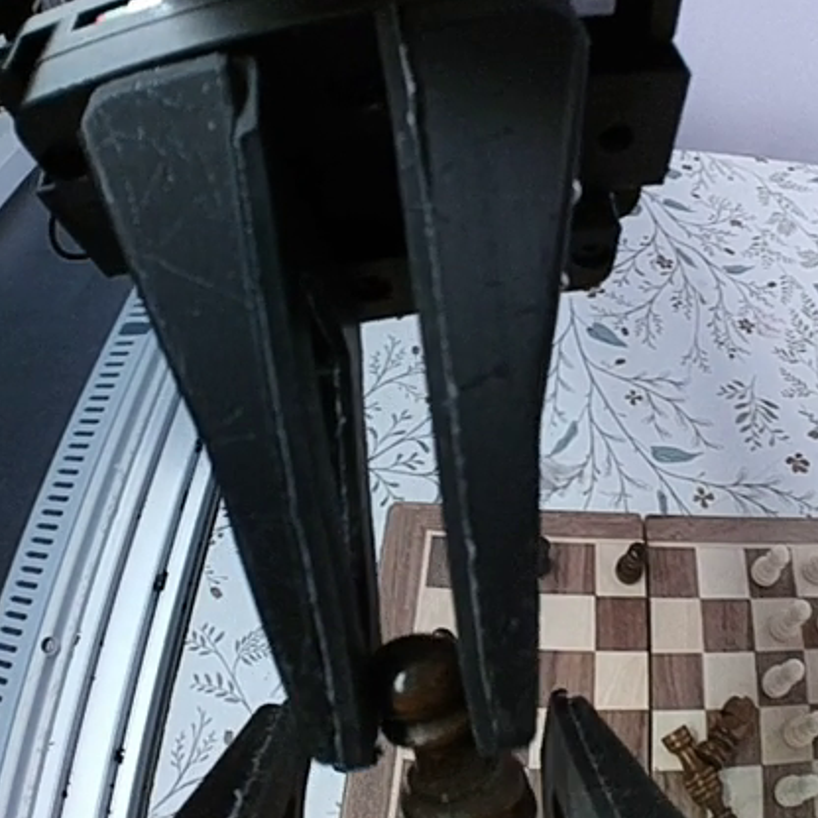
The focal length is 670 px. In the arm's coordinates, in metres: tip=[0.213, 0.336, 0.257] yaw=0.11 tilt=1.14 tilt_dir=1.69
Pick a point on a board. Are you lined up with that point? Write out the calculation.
Board: at (659, 647)
Where the gripper would land if it went straight down: (421, 730)
Offset right in the picture ≈ 0.114 m
Offset up in the picture ≈ 0.075 m
Picture right, in the arm's axes = (cos(yaw), sin(yaw)) = (cos(0.11), sin(0.11)) = (0.994, 0.110)
Picture up, in the arm's axes = (-sin(yaw), cos(yaw)) = (-0.110, 0.994)
Move = offset right × picture right + offset up × picture up = 0.114 × (0.994, 0.110) + 0.075 × (-0.110, 0.994) = (0.105, 0.087) m
New position = tip + move = (0.213, 0.336) + (0.105, 0.087) = (0.318, 0.423) m
Length of the move = √(0.105² + 0.087²) = 0.136 m
Lined up (within 0.02 m)? 0.136 ≥ 0.02, so no
